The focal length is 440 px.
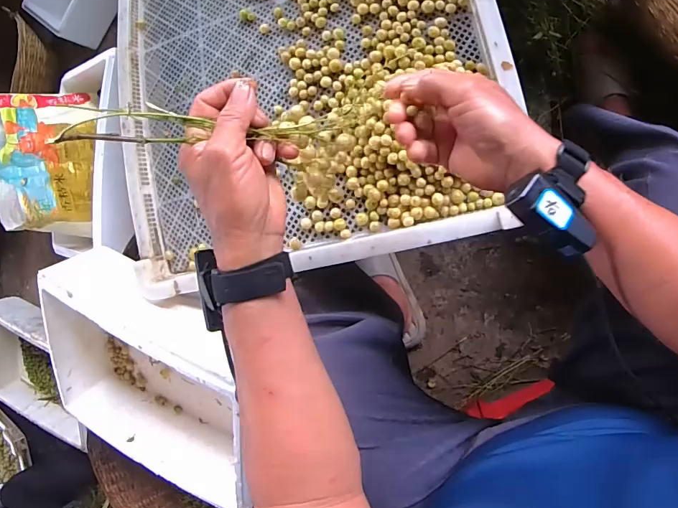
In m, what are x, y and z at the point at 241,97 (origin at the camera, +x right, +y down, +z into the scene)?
(-0.076, -0.113, 0.310)

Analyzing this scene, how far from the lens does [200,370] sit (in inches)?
20.88

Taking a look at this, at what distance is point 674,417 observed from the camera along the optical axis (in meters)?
0.315

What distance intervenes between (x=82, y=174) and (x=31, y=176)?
0.125m

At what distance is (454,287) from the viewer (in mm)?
852

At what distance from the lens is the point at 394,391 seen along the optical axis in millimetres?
451

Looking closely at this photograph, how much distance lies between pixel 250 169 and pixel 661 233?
303mm

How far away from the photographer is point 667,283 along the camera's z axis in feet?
0.860

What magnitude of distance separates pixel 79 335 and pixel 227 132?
64.7 centimetres

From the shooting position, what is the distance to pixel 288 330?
1.098ft

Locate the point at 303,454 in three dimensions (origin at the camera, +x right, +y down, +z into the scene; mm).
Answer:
(-34, 160, 328)

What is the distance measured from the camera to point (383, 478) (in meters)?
0.412

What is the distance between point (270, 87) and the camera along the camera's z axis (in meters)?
0.592

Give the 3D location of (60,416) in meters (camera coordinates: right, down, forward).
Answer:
(-0.848, 0.491, 1.056)

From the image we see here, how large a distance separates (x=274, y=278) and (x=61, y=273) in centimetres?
53.4

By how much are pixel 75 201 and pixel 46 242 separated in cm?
42.5

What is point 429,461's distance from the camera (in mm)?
423

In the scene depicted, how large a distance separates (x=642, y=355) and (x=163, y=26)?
82.4 cm
